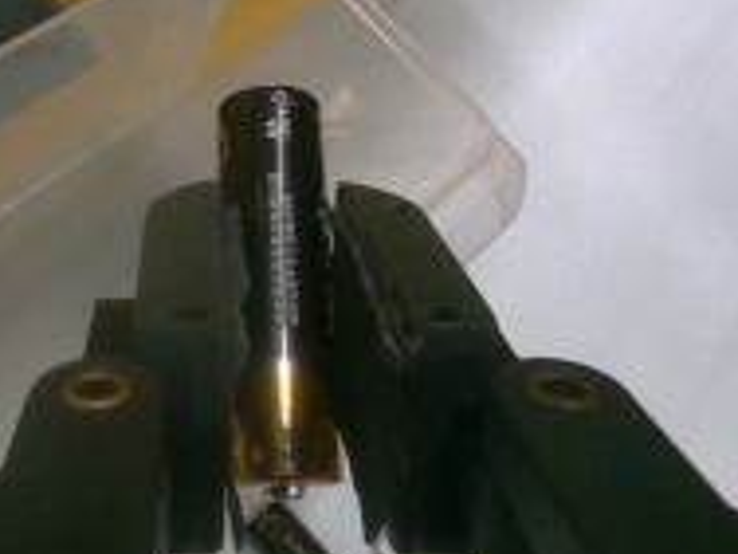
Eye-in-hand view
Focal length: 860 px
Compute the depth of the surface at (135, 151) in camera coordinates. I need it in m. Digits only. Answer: 0.245
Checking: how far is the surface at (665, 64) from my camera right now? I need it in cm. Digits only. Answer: 35.2
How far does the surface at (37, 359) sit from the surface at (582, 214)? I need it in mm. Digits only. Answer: 188
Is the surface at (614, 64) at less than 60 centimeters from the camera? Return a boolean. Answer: true
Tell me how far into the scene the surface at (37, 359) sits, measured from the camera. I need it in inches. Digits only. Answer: 8.4
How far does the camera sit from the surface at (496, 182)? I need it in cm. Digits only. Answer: 16.2
